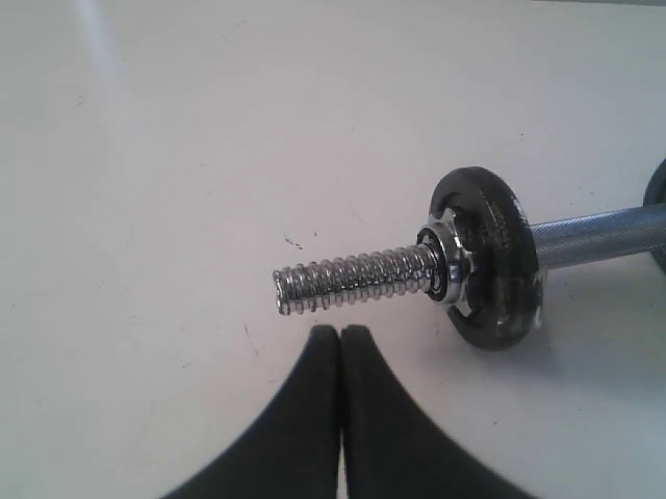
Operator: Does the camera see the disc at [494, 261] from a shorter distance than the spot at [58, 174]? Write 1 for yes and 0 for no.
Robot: 1
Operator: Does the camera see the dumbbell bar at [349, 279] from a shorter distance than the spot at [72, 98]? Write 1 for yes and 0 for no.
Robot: 1
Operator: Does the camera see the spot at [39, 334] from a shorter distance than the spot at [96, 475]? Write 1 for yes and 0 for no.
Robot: 0
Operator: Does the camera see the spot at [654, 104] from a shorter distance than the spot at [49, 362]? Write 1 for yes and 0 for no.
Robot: 0
